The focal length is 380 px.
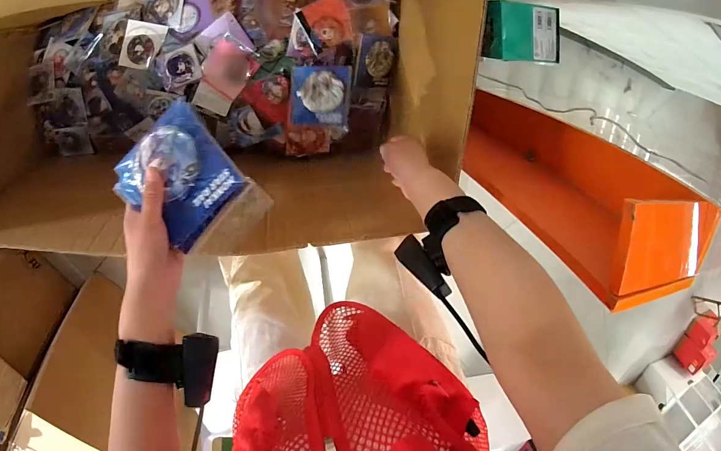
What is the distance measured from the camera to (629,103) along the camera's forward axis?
110.2cm

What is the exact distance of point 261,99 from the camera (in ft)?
2.058

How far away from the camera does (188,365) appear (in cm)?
29.2

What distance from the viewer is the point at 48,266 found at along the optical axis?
912mm

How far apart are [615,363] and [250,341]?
101.00 inches

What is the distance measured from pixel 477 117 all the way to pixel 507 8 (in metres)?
0.356

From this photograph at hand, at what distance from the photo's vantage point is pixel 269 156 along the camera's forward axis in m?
0.726

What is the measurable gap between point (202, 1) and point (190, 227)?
47.5 centimetres

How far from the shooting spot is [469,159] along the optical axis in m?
0.750

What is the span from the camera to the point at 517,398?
0.229m

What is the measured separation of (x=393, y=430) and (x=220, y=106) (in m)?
0.599

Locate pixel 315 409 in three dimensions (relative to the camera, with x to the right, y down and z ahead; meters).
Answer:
(-0.041, 0.169, 0.315)

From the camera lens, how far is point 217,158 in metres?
0.304

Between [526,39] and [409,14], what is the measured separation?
0.796 feet

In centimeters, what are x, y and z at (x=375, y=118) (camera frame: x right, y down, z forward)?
(3.0, -21.3, 72.4)

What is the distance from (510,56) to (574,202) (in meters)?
0.337

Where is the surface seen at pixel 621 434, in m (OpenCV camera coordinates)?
(0.142, 0.111, 0.142)

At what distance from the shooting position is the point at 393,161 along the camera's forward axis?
43.6 cm
